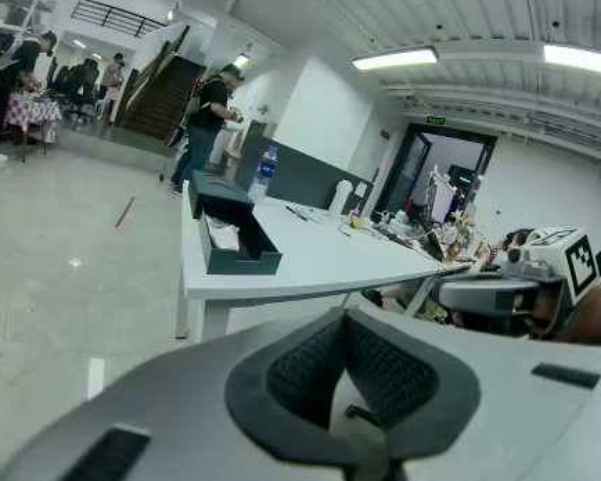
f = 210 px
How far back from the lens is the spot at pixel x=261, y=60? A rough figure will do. 360 centimeters
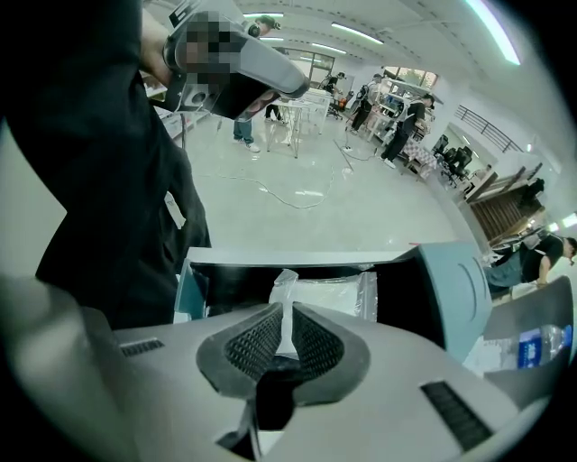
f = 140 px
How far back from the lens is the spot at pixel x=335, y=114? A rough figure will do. 301 centimeters
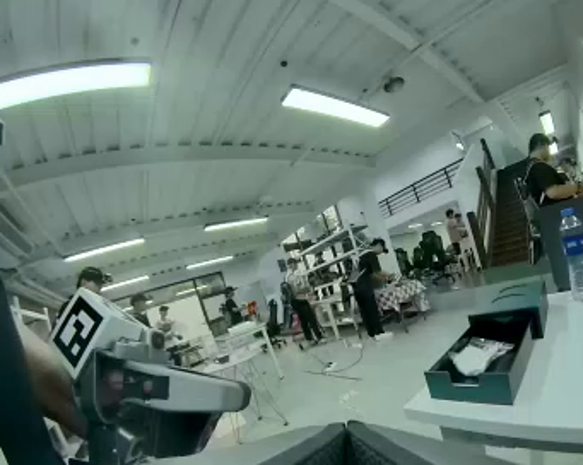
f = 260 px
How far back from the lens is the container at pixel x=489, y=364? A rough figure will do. 30 centimeters
